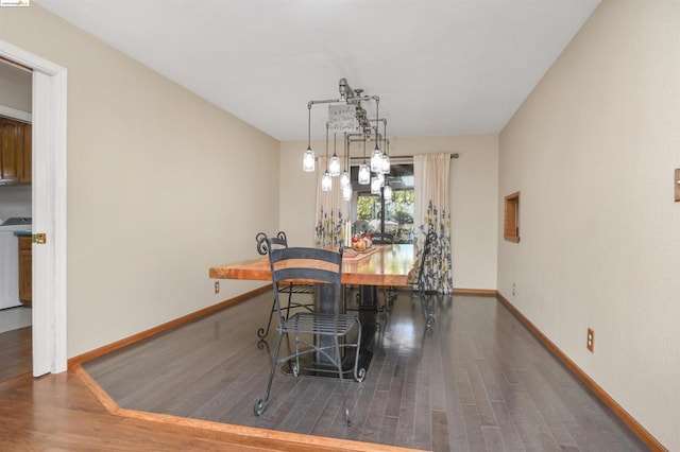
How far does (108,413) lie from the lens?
2.00m

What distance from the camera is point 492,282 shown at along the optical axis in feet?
18.4

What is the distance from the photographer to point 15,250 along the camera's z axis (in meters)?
4.49

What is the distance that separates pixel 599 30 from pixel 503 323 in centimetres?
282

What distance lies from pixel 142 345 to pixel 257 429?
1809mm

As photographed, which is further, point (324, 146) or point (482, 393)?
point (324, 146)

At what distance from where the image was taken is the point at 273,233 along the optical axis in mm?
6238

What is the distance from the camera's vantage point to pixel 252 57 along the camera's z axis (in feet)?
10.2

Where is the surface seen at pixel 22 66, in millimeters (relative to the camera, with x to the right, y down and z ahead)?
(-2078, -1048, 2391)

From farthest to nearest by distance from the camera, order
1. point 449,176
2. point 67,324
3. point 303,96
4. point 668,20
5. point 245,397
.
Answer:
1. point 449,176
2. point 303,96
3. point 67,324
4. point 245,397
5. point 668,20

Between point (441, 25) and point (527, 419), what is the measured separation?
2553 mm

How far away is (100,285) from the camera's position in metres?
2.89

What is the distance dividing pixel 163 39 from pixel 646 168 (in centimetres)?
329

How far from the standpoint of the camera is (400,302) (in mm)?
4969

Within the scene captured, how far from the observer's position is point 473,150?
5676 mm

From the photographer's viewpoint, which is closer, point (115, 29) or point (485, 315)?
point (115, 29)

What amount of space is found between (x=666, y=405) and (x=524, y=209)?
2.68 meters

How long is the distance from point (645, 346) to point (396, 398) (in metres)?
1.30

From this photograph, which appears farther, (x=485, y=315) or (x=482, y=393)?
(x=485, y=315)

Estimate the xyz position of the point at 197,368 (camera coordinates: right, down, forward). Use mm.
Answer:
(-1029, 1029, 2627)

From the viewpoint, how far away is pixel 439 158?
5688mm

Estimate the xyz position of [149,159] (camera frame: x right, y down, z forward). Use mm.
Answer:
(-1781, -620, 3408)

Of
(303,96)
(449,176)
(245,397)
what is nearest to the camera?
(245,397)
